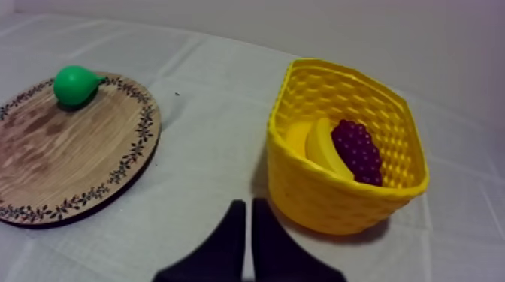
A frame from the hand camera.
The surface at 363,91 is 0.08 m above the tabletop.
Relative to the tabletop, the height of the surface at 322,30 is 0.07 m.
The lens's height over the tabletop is 0.28 m.
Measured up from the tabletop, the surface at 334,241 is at 0.00 m.
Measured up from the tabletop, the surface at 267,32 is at 0.03 m.
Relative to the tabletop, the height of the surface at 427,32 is 0.15 m.
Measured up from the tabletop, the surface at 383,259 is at 0.00 m.
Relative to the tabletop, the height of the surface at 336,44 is 0.05 m.
